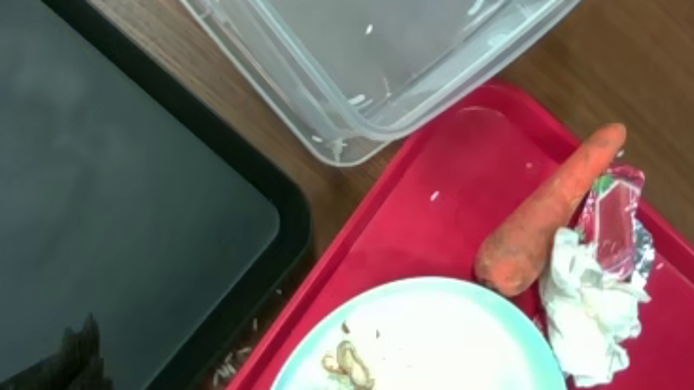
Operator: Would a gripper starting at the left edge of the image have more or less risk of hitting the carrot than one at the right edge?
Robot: Less.
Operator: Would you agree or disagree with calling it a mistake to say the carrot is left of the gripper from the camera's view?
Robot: Agree.
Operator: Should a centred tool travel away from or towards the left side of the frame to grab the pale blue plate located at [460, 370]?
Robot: Away from.
